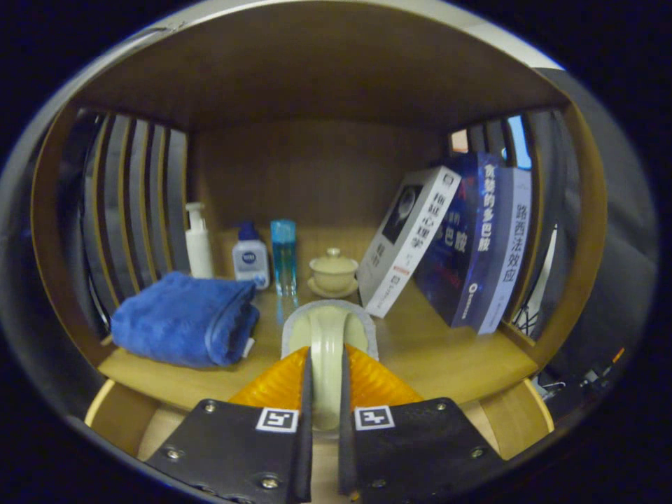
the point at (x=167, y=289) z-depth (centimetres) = 24.1
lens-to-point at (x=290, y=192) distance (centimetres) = 40.8
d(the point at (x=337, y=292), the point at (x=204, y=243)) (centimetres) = 24.4
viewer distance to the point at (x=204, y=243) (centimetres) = 34.3
